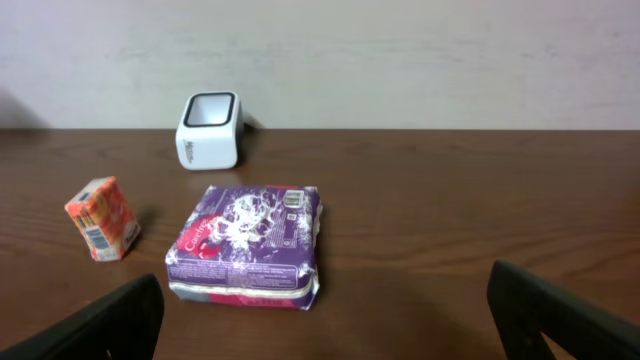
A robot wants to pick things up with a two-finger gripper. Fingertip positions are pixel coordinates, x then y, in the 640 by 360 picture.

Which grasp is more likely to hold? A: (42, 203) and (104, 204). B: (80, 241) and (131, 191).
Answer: B

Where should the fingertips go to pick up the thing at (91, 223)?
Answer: [[52, 231], [146, 197]]

